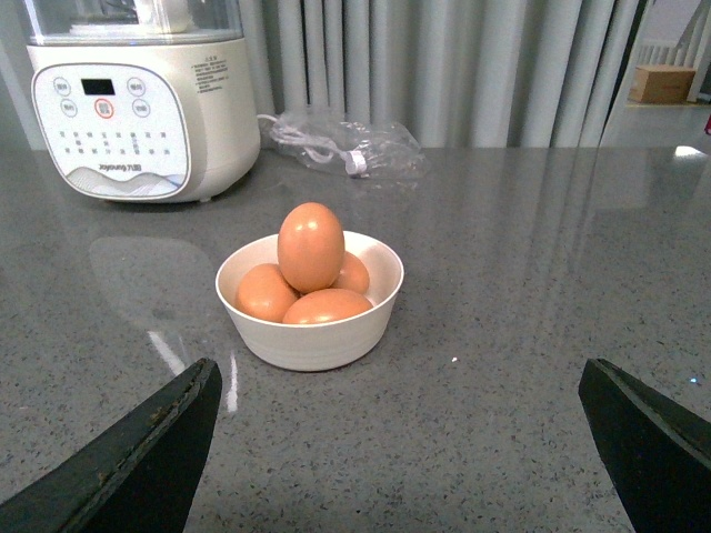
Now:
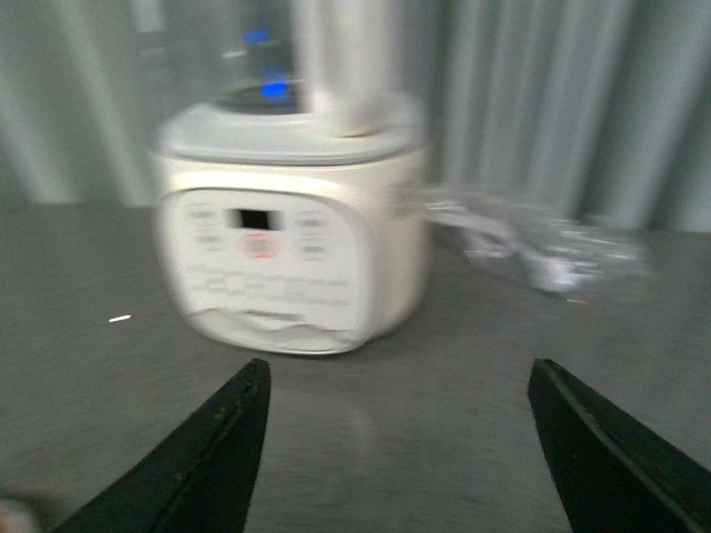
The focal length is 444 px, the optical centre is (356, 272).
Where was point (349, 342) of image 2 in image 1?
[178, 185]
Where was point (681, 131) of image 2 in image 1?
[456, 72]
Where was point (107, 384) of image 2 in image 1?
out of view
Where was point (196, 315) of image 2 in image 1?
[70, 175]
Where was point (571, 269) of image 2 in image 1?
[363, 156]
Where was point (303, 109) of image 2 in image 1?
[135, 19]
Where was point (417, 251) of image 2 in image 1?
[229, 125]
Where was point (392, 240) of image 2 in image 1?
[202, 107]
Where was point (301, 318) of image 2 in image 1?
[143, 168]
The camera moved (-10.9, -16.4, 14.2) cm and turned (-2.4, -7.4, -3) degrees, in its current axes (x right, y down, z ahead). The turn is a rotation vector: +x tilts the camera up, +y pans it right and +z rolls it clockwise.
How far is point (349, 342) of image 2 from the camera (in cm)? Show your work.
Same point in image 1: (178, 185)
Lens distortion: small
Without the rotation = (178, 185) rotated by (2.4, 7.4, 3) degrees = (245, 162)
Shift in y = 162 - 342 = -180 px
Pixels from centre = 162 - 272 = -110 px
Depth = (focal length × move down - pixels from centre × move ahead) / shift = (444 × (-16.4) - (-110) × 14.2) / (-180) = (-7281.6 - (-1562)) / (-180) = -5719.6 / (-180) = 31.8 cm
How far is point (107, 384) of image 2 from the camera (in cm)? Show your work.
Same point in image 1: out of view, so can't triangulate
Estimated depth ≈ 34.9 cm
